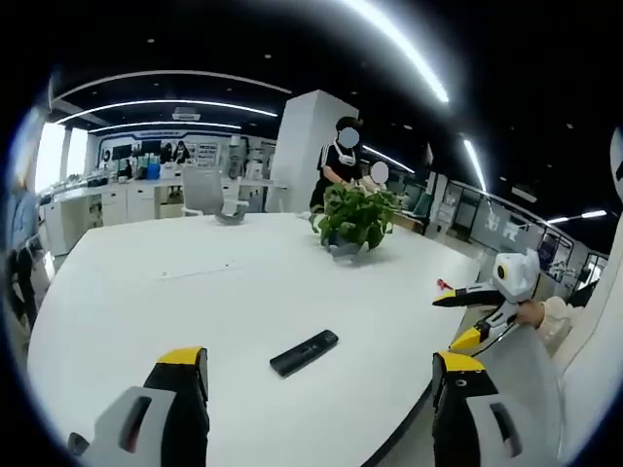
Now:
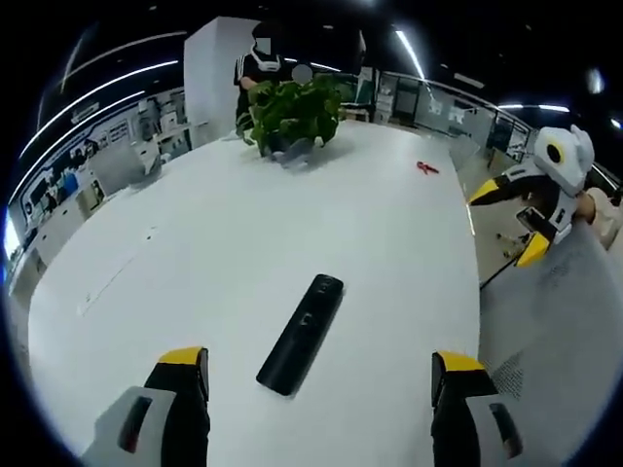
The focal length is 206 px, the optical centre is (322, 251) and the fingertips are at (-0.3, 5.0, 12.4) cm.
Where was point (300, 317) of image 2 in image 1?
[308, 345]
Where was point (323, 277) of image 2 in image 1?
[329, 332]
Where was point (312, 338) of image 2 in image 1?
[306, 358]
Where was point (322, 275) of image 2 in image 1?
[329, 331]
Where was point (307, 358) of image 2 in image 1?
[298, 365]
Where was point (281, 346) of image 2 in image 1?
[291, 353]
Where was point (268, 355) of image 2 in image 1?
[281, 353]
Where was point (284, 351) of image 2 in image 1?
[292, 356]
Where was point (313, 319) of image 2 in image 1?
[314, 348]
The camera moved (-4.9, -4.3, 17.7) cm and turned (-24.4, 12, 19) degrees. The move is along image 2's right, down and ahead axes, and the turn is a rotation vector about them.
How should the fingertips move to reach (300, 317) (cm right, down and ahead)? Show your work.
In image 1: (308, 345)
Lens distortion: too large to triangulate
Depth by eye ≈ 21.1 cm
Right of the camera ≈ -2.3 cm
Down from the camera ≈ 7.0 cm
Offset = (right, down, depth) - fingertips = (-2.3, 7.0, 21.1) - (-0.3, 5.0, 12.4) = (-2.0, 2.0, 8.7) cm
Between the fingers? no
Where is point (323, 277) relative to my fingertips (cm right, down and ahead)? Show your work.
In image 1: (329, 332)
Lens distortion: too large to triangulate
Depth by eye ≈ 25.1 cm
Right of the camera = (x - centre x) · depth / focal length = (323 - 322) · 25.1 / 206 = 0.1 cm
Down from the camera = (y - centre y) · depth / focal length = (277 - 251) · 25.1 / 206 = 3.2 cm
Offset = (right, down, depth) - fingertips = (0.1, 3.2, 25.1) - (-0.3, 5.0, 12.4) = (0.4, -1.8, 12.7) cm
Between the fingers? no
